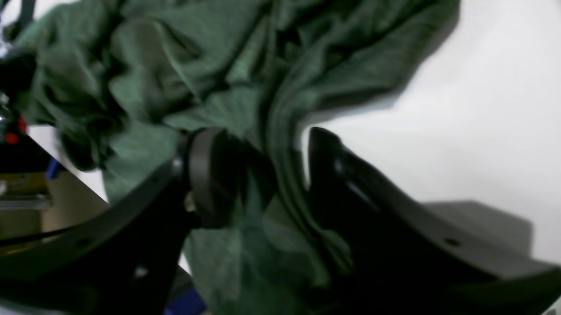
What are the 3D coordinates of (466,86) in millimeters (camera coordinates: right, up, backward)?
(73, 28, -93)

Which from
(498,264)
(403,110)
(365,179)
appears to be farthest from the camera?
(403,110)

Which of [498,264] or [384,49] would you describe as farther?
[384,49]

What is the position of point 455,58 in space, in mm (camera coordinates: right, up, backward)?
(70, 40, -95)

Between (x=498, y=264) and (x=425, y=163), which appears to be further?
(x=425, y=163)

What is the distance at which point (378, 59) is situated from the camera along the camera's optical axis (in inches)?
3.78

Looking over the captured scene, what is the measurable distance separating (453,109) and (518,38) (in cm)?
3.0

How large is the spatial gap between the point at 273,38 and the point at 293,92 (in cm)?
3.1

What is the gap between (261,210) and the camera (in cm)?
13.0

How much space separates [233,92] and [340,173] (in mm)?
84

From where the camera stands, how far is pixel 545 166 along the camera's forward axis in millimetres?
82

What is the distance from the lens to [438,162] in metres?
0.100

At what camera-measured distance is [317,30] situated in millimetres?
108

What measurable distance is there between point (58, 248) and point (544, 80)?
0.496ft

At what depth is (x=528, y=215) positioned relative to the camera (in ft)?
0.280

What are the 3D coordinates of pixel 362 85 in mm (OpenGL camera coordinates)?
(34, 30, -99)

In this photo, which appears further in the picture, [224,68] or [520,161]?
[224,68]

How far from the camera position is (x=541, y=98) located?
0.269ft

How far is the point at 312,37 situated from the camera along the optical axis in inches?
4.30

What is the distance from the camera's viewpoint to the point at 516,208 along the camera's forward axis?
0.087 metres

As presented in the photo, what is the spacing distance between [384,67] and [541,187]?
7.0cm

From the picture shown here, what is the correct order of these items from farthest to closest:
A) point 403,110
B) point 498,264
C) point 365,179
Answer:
point 403,110 > point 365,179 > point 498,264

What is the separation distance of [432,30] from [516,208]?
0.075 m
